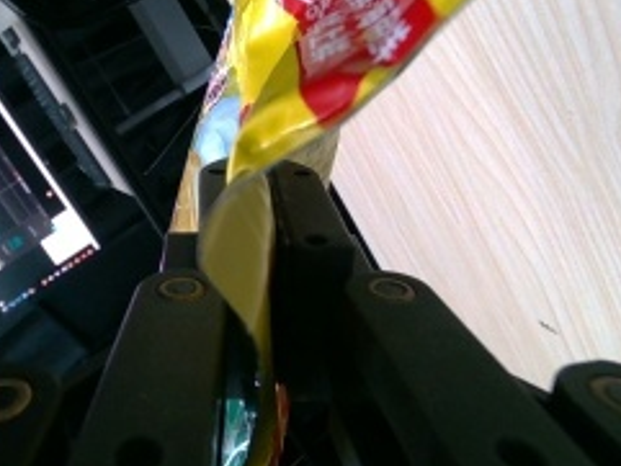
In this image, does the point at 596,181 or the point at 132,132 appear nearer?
the point at 596,181

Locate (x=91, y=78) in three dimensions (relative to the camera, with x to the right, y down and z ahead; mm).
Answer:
(-790, -559, 1905)

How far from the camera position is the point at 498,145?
1.237 ft

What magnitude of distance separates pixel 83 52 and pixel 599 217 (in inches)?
75.74

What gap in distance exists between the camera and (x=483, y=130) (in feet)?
1.24

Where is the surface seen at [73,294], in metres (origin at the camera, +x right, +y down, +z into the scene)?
(-0.774, 0.204, 1.744)

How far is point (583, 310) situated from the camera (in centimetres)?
41.9

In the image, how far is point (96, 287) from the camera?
176.9 cm

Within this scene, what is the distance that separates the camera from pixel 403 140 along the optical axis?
1.506ft

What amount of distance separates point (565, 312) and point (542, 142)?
0.488 ft

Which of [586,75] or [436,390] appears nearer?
[436,390]

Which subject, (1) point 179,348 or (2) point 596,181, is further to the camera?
(2) point 596,181

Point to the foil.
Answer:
(343, 14)

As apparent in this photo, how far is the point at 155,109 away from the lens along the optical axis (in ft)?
5.79

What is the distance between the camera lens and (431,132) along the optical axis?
42.5 centimetres

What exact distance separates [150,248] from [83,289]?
0.26 metres

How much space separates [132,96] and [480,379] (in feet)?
6.85

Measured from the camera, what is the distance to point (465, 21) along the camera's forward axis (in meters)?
0.33
